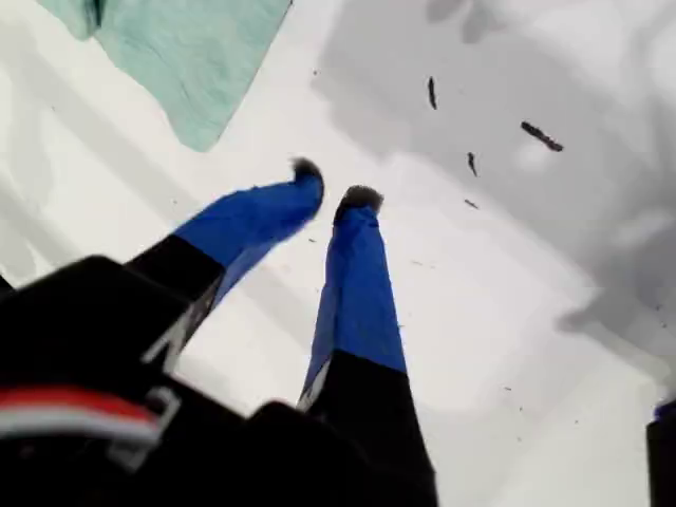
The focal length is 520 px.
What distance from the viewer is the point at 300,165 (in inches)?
10.45

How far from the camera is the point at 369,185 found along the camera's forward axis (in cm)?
24.6

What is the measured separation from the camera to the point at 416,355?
0.286 metres
